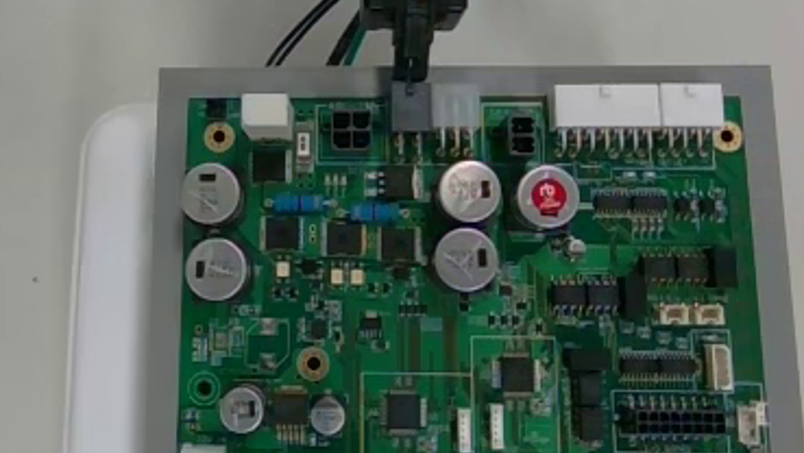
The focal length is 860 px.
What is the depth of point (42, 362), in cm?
40.8
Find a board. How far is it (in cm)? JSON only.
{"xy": [345, 390], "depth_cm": 25.3}
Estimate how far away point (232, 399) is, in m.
0.242
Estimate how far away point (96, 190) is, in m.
0.313
